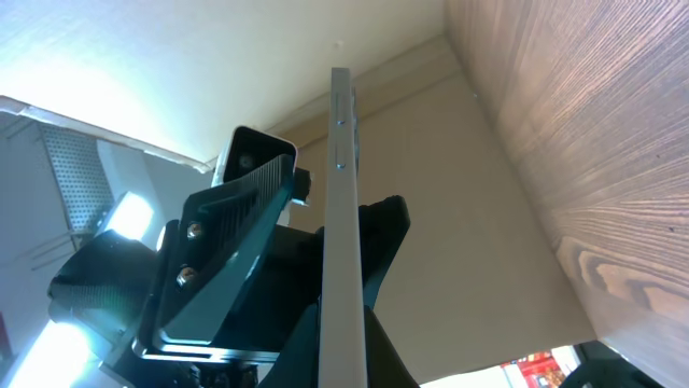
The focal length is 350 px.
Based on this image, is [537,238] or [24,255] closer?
[537,238]

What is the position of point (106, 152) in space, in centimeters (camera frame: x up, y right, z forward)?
(25.0, -144.1, 212.2)

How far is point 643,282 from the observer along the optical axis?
1.437ft

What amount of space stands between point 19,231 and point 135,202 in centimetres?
54.7

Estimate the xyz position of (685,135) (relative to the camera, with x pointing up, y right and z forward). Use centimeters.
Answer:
(4.6, 27.1, 27.3)

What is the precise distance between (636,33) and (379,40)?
0.599 metres

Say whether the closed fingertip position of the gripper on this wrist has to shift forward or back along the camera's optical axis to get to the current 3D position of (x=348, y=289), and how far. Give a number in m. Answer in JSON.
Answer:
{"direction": "back", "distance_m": 0.019}

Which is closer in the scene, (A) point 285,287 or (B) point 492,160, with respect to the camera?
(A) point 285,287

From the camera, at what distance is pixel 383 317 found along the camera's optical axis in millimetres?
845

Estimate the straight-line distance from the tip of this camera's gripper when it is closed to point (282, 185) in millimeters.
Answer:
44

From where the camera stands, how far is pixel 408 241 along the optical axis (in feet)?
2.779

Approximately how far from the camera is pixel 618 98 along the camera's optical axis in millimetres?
330

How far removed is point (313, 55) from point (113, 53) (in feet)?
1.248

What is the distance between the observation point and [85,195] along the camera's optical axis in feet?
6.206

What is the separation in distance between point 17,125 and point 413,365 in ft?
7.601

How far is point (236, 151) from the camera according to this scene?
209mm

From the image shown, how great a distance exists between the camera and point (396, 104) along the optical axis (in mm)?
901

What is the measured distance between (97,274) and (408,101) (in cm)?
80.7

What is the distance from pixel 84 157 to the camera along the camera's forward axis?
6.451 ft

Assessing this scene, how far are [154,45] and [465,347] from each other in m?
0.862

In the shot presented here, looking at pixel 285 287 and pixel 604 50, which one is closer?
pixel 285 287

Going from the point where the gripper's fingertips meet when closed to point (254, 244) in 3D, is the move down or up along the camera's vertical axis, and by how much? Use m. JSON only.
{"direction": "up", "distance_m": 0.018}

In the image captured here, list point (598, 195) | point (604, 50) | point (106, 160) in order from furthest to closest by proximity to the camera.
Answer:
point (106, 160) → point (598, 195) → point (604, 50)

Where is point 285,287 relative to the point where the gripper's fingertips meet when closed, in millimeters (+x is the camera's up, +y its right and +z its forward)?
(-12, -27, 79)

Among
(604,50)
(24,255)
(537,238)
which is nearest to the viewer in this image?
(604,50)

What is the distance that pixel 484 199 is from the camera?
799 mm

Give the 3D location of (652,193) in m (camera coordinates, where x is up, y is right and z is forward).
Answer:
(0.000, 0.308, 0.341)
